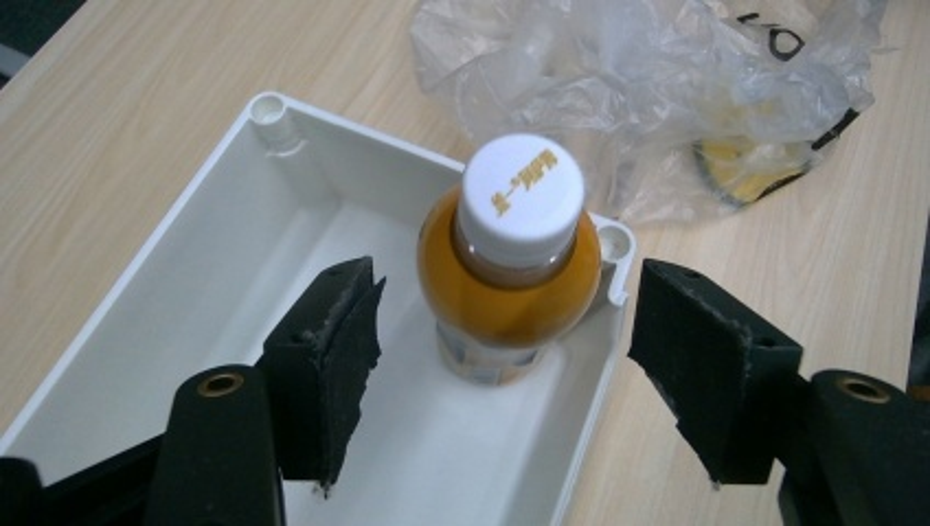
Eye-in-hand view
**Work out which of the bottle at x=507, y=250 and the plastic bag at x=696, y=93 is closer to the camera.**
bottle

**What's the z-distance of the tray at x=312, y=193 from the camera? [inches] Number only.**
11.2

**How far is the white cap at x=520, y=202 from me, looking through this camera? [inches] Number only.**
4.4

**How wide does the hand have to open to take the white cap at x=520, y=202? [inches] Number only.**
1.1

